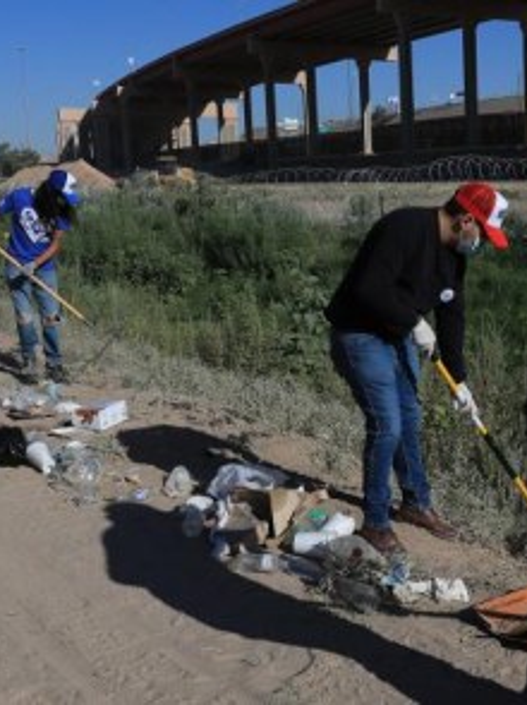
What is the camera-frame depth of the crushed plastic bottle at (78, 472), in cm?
621.1
